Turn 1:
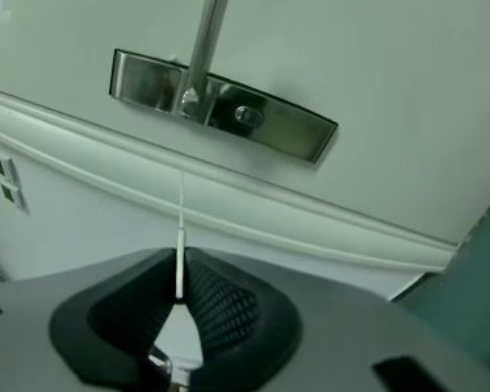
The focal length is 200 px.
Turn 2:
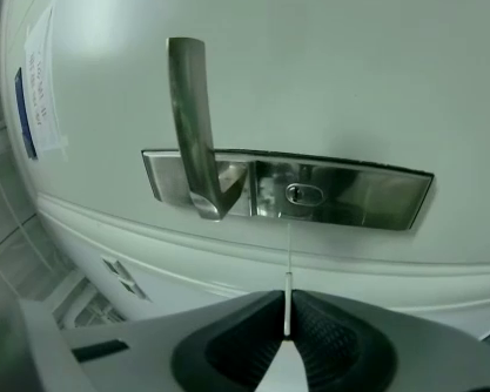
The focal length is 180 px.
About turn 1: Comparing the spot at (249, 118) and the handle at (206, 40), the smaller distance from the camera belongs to the handle at (206, 40).
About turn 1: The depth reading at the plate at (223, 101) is 9.4 inches.
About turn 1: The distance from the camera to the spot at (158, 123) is 10.2 inches.
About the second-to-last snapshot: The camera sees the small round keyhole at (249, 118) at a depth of 10.2 inches.
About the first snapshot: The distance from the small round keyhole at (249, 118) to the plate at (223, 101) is 1.6 inches.
